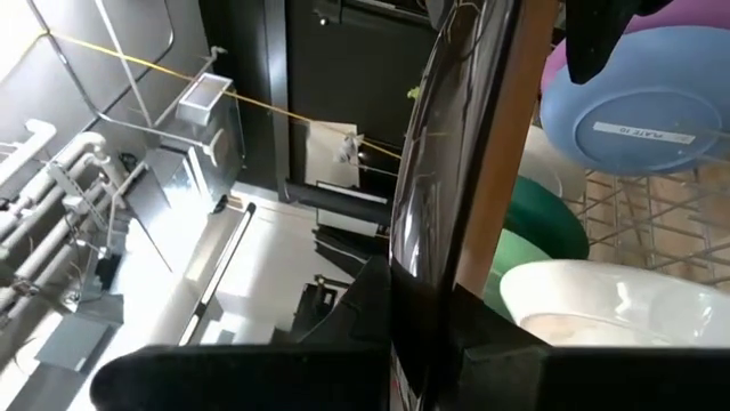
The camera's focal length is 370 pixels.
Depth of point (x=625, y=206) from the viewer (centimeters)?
53.0 cm

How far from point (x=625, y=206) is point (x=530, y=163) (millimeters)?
144 mm

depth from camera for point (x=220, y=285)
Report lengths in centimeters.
386.1 cm

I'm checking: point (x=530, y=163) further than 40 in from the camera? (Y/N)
N

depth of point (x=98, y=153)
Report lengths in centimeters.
234.4 cm

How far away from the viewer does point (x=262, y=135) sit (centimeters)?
382.5 cm

